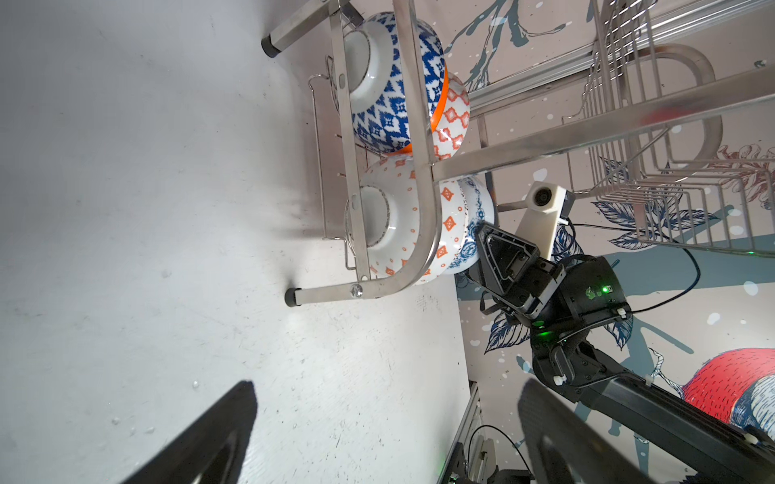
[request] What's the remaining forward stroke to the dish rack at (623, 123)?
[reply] 7.5 cm
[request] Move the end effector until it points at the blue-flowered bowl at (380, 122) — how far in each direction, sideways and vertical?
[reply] left by 0.1 cm, up by 6.4 cm
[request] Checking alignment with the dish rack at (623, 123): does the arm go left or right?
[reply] right
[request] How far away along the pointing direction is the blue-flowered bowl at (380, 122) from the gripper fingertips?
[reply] 19.2 cm
